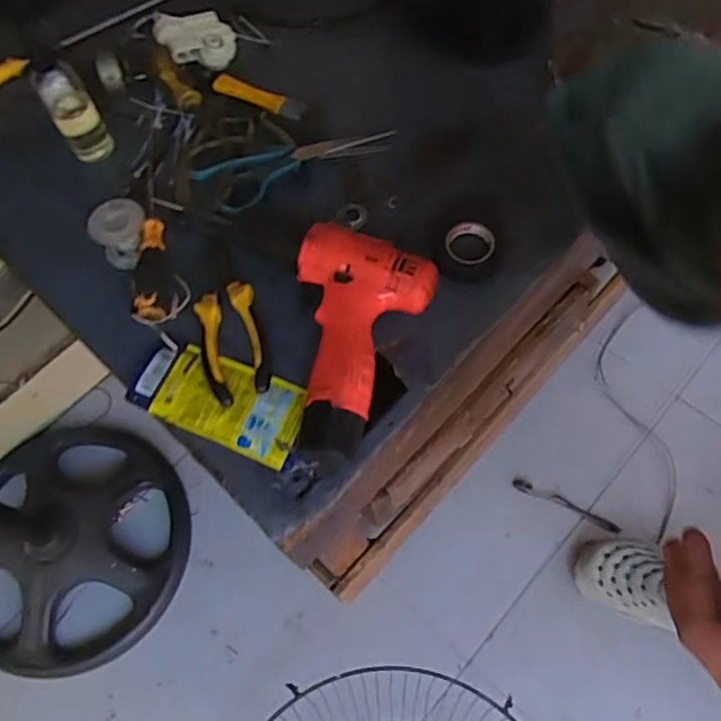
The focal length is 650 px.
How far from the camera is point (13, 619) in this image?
3.617 feet

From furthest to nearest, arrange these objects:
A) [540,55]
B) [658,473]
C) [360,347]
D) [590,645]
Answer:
[658,473] > [590,645] > [540,55] > [360,347]

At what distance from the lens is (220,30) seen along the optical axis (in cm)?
73.1

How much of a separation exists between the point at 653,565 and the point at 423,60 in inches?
32.53

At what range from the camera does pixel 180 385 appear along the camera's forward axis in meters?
0.553

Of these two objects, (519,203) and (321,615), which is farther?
(321,615)

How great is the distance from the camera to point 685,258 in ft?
1.285

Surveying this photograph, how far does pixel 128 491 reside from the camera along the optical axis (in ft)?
3.863

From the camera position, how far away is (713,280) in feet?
1.190

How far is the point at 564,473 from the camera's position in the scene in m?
1.166

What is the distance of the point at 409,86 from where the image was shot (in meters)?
0.714

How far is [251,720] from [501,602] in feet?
1.451

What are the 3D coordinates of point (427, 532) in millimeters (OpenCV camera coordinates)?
(117, 301, 1144)

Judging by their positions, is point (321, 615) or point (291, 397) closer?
point (291, 397)

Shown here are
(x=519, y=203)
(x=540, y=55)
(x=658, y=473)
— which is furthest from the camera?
(x=658, y=473)

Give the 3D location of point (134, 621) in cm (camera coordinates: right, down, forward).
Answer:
(-38.1, 43.9, 109.8)

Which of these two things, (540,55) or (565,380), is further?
(565,380)

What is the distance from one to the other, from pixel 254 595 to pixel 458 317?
0.759 m

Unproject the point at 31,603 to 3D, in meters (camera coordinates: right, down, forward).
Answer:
(-0.548, 0.405, 1.087)

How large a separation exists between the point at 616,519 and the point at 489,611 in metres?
0.275

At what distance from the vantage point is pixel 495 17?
2.137ft

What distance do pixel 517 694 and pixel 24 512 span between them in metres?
0.851

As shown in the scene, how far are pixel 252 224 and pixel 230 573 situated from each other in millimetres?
754
